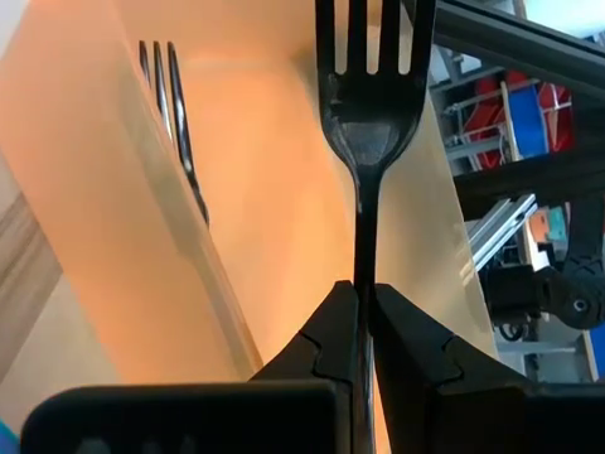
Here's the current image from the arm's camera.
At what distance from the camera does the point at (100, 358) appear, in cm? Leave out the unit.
11.6

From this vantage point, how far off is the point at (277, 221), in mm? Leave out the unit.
192

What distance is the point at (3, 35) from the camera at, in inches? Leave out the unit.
4.3

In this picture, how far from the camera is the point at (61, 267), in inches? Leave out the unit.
4.4

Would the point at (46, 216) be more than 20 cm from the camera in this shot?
No.

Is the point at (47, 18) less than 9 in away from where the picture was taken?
Yes.

